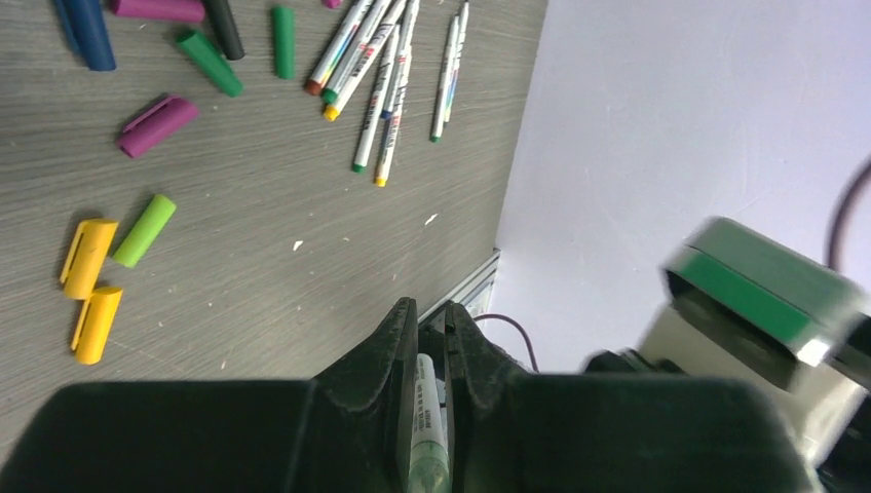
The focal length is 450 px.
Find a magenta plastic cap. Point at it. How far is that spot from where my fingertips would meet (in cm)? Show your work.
Where the fingertips would meet: pixel (428, 302), depth ≈ 14.9 cm
Magenta plastic cap: pixel (174, 112), depth ≈ 22.8 cm
Ahead = object depth − fingertip depth = 22.8 − 14.9 = 7.9 cm
Right of the fingertips ≈ -13.3 cm
Down from the fingertips ≈ -8.9 cm
Distance = √(ahead² + right² + down²) = √(7.9² + (-13.3)² + (-8.9)²) = 17.8 cm
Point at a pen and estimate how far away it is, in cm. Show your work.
Location: (385, 71)
Edges: (357, 172), (396, 29)
Apparent span = √((396 − 357)² + (172 − 29)²) = 148 px
Actual span ≈ 12.3 cm
Distance = focal length × actual span / apparent span = 450 × 12.3 / 148 = 37.4 cm
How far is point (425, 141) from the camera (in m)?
0.488
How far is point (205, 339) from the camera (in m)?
0.309
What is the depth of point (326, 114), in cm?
33.5
